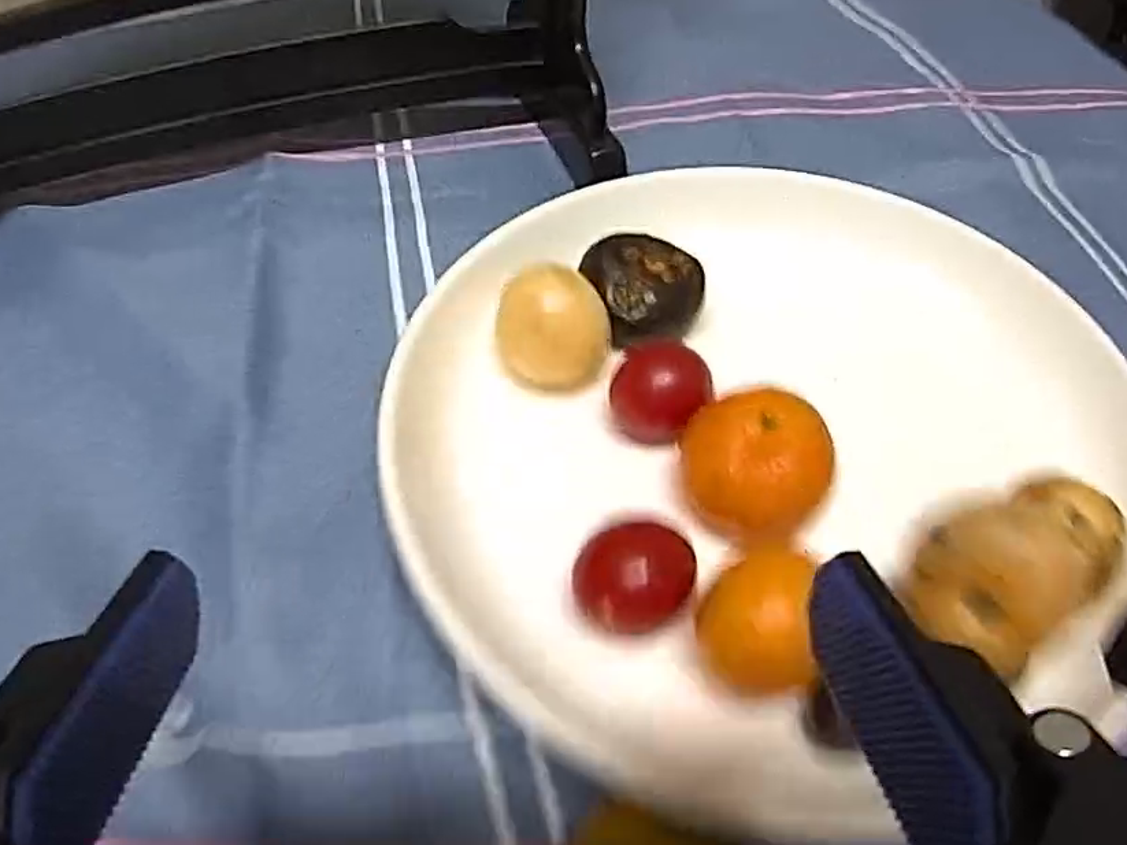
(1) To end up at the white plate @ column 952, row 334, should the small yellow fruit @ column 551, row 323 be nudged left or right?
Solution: Right
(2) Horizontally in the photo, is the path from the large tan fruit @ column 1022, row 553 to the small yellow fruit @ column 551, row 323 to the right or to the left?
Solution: Left
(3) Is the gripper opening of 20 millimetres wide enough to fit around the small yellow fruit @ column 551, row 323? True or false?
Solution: False
